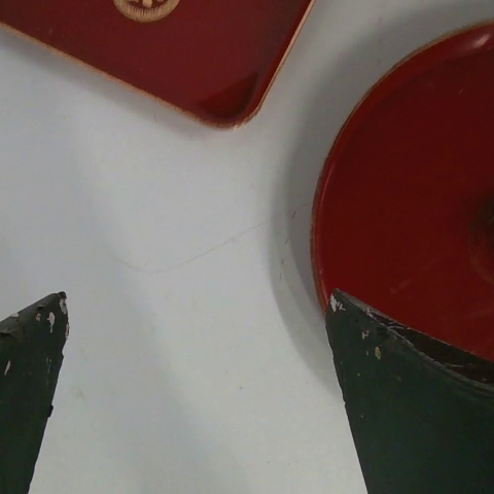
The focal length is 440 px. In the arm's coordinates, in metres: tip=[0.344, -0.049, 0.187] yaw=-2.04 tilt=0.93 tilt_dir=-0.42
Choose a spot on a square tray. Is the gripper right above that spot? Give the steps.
Square tray: pixel (172, 42)
Spot straight below the gripper: (215, 286)
Offset right in the picture ≈ -0.030 m
Offset up in the picture ≈ 0.183 m
Picture right, in the arm's axes = (cos(yaw), sin(yaw)) = (cos(-2.04), sin(-2.04)) = (-0.452, -0.892)
Picture up, in the arm's axes = (-sin(yaw), cos(yaw)) = (0.892, -0.452)
Move = offset right · picture right + offset up · picture up = -0.030 · (-0.452, -0.892) + 0.183 · (0.892, -0.452) = (0.177, -0.056) m
Goal = tip + move = (0.344, -0.049) + (0.177, -0.056) = (0.521, -0.105) m
Length of the move = √(0.177² + (-0.056)²) = 0.186 m
Lined up (within 0.02 m)? 0.186 ≥ 0.02, so no
